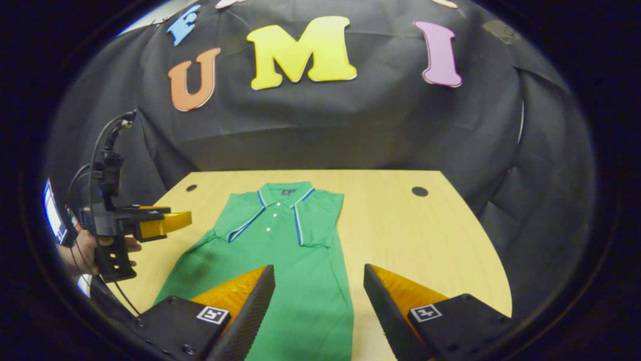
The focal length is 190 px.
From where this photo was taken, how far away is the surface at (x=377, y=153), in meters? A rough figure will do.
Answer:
0.61 meters
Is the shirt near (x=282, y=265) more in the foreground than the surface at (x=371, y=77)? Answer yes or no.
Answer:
yes
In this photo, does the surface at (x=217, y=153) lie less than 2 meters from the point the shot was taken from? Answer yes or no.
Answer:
yes
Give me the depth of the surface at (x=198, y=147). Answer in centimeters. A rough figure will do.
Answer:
66 centimeters
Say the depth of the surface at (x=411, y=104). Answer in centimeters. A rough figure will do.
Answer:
48 centimeters
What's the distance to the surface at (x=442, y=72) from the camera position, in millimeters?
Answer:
393 millimeters
